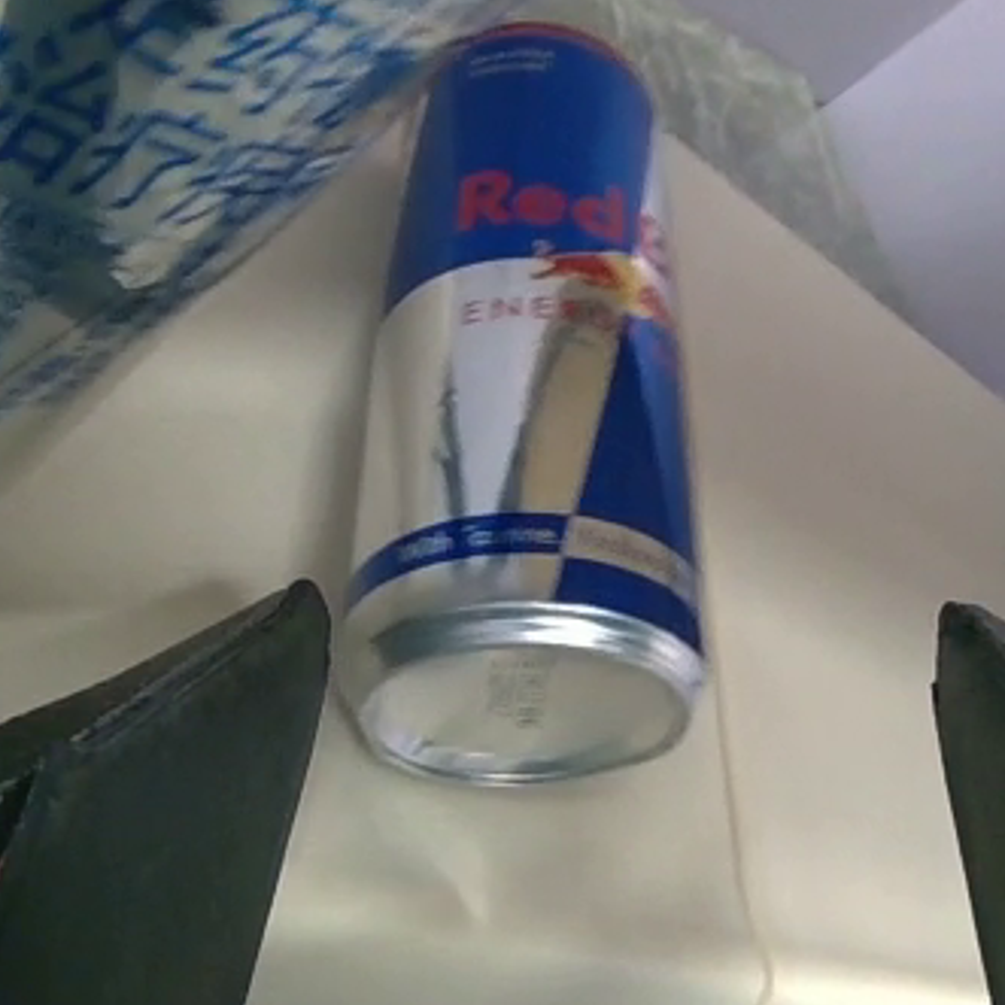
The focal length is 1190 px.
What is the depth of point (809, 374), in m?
0.352
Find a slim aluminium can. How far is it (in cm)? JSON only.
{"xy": [526, 639], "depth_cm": 15.0}
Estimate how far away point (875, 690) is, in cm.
29.9
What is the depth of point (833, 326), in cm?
38.1
